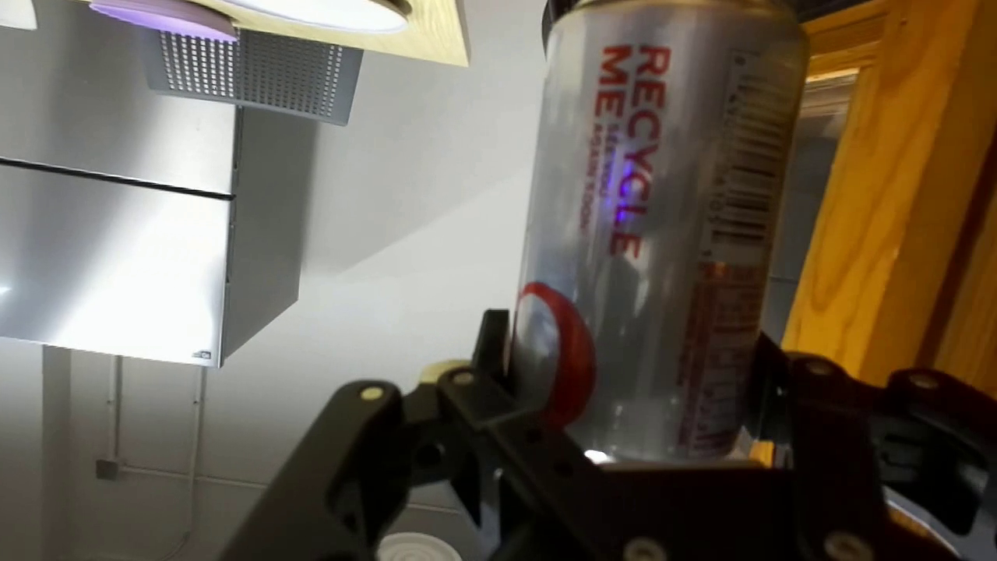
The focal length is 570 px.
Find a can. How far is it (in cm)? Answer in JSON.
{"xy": [676, 72], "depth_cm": 10.7}
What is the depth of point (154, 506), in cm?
312.5
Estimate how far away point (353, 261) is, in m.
2.671
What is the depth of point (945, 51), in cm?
25.4
